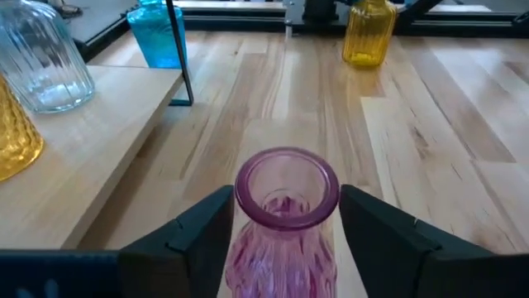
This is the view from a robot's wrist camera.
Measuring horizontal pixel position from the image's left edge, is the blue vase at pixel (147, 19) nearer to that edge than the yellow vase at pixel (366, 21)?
Yes
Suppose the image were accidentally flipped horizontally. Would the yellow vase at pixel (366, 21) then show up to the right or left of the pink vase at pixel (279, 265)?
Left
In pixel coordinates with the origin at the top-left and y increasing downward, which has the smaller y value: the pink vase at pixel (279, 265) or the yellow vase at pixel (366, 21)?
The yellow vase
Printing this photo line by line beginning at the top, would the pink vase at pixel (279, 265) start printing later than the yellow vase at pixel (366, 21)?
Yes
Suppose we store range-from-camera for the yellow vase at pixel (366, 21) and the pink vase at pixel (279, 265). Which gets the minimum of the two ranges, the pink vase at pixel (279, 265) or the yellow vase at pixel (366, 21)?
The pink vase
